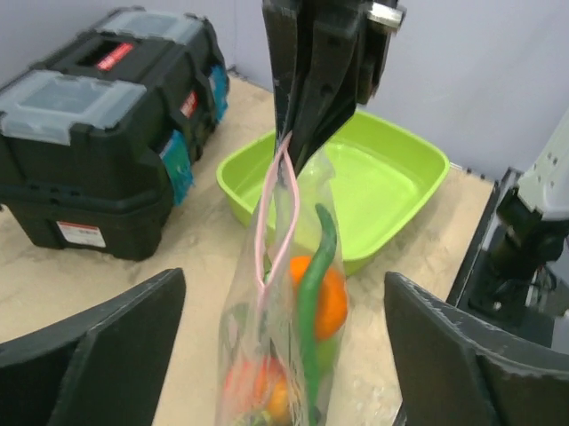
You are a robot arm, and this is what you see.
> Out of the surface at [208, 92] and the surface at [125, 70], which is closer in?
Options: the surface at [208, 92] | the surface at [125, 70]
the surface at [125, 70]
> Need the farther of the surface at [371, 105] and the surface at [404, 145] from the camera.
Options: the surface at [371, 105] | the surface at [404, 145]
the surface at [371, 105]
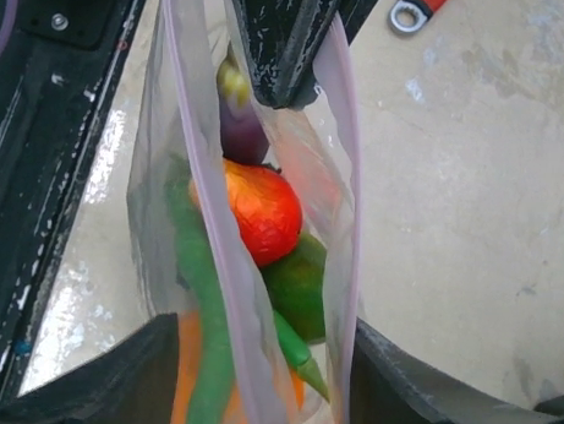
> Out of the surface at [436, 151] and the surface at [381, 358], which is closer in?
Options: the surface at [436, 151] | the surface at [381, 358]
the surface at [381, 358]
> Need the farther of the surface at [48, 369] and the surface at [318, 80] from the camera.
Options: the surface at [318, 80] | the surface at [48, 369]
the surface at [48, 369]
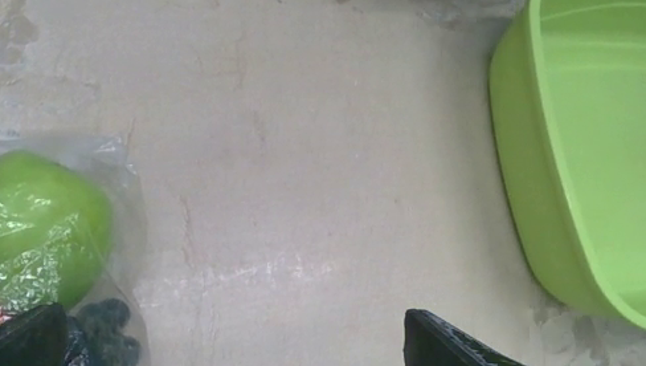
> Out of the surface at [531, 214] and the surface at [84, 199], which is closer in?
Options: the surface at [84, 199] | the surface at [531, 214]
the surface at [84, 199]
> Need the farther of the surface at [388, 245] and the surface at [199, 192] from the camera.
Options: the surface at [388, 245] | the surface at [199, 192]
the surface at [388, 245]
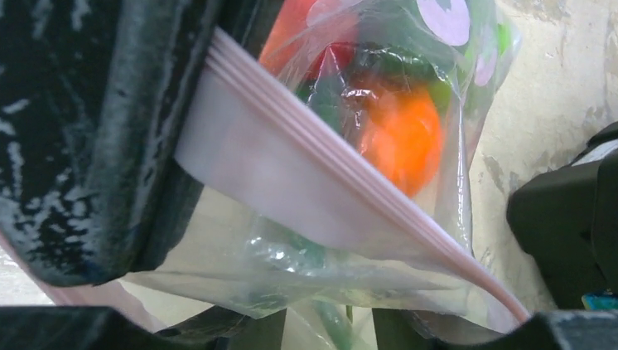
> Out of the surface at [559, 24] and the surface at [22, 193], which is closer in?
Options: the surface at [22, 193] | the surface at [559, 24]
the surface at [22, 193]
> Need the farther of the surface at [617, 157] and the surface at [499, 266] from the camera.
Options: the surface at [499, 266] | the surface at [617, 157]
the surface at [499, 266]
